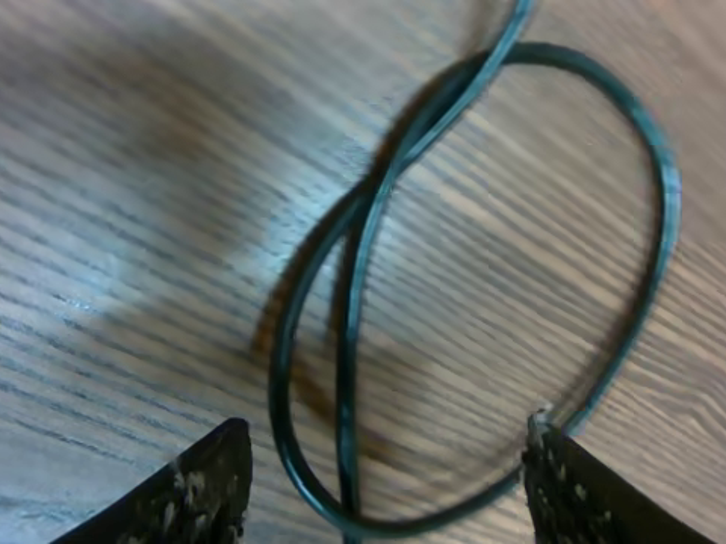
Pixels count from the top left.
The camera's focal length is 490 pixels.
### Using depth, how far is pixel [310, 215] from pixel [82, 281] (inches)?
About 2.0 inches, straight-line.

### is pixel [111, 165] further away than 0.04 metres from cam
yep

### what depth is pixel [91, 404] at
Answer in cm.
I'd say 11.2 centimetres.

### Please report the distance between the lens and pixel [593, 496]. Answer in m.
Roughly 0.063 metres from the viewpoint.

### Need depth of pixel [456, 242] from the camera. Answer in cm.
I'd estimate 13.2 centimetres.

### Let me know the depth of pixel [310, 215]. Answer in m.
Depth: 0.120 metres.

